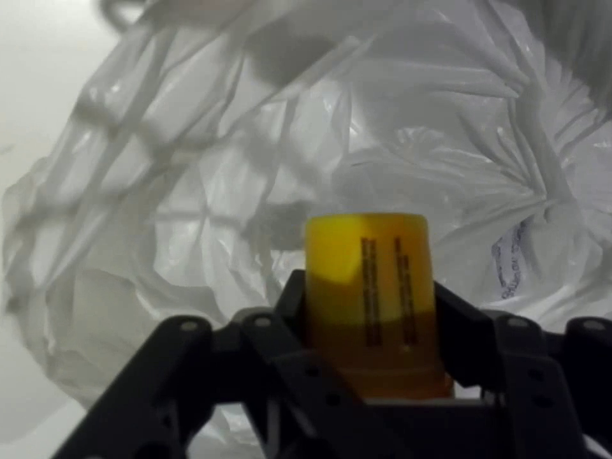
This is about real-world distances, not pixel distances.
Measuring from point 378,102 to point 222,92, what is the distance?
7.0 cm

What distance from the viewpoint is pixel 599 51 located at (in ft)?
0.69

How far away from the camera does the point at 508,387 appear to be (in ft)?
0.31

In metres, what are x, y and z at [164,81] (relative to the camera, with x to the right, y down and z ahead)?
(-0.059, -0.062, 0.192)

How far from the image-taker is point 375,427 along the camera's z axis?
0.08 meters

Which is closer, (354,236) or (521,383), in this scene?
(521,383)

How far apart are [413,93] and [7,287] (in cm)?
22.5

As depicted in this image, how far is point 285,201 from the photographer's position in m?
0.22

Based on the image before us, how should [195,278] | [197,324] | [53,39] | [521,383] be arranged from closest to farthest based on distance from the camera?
[521,383], [197,324], [53,39], [195,278]

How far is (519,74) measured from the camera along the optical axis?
215 millimetres

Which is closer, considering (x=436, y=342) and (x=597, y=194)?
(x=436, y=342)

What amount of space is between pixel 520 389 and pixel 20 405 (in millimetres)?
301

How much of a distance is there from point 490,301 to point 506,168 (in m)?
0.07

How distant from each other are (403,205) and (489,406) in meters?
0.14

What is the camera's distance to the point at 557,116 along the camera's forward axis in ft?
0.74

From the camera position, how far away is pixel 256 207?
0.731ft

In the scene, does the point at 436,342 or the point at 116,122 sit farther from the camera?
the point at 116,122

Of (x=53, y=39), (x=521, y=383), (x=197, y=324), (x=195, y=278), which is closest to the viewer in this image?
(x=521, y=383)

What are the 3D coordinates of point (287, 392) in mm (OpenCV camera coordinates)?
(-4, 31, 89)

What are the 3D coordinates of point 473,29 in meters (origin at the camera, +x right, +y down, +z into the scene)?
(0.070, -0.084, 0.202)

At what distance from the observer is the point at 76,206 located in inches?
8.34

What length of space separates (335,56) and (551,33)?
93 millimetres

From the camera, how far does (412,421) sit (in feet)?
0.30
